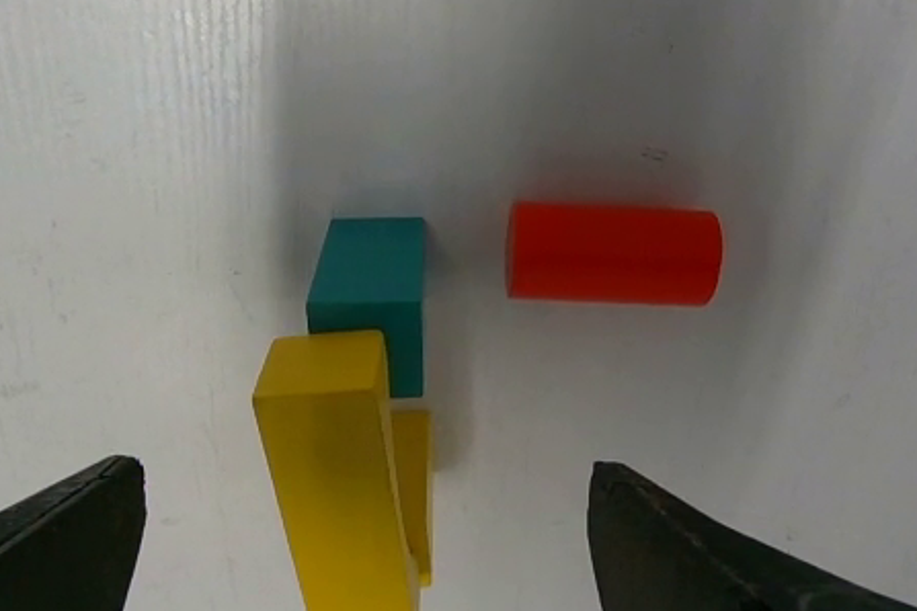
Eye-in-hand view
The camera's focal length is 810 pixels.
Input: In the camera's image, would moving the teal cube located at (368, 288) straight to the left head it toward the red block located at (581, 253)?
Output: no
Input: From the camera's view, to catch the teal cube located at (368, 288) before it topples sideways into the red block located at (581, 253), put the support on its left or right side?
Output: right
